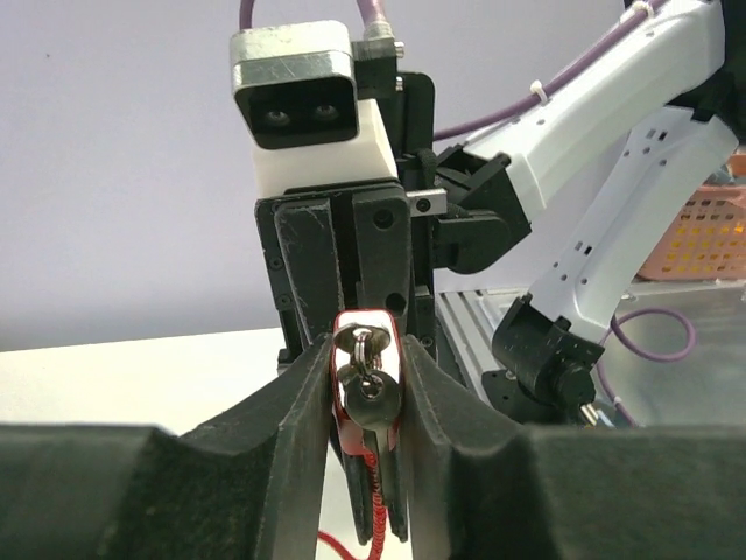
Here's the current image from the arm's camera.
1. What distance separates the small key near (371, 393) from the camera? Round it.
roughly 0.11 m
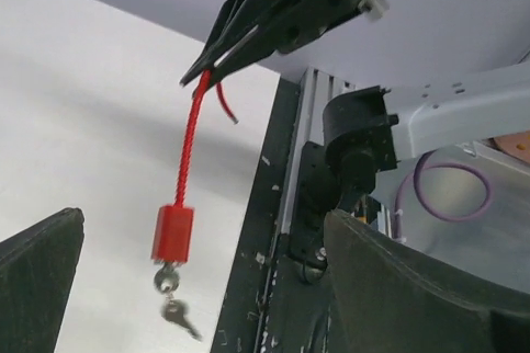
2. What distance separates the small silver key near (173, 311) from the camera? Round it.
roughly 0.38 m
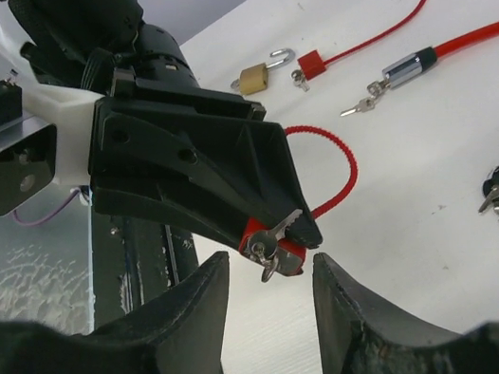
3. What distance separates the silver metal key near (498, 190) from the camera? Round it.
roughly 0.33 m
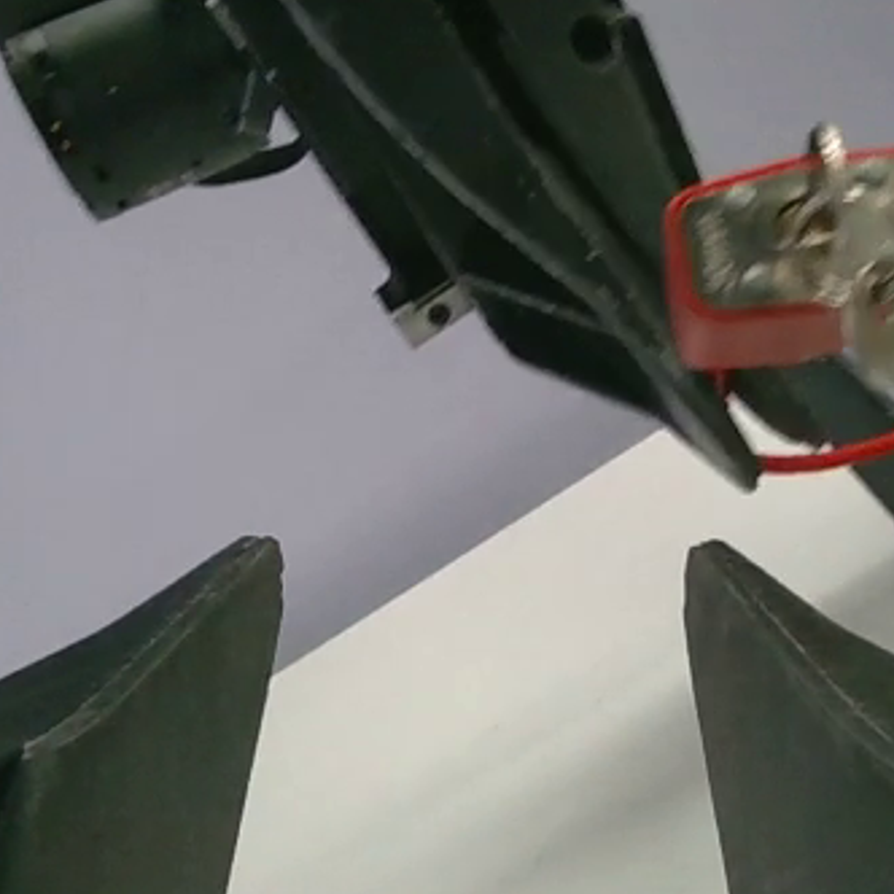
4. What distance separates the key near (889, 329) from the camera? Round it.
roughly 0.12 m
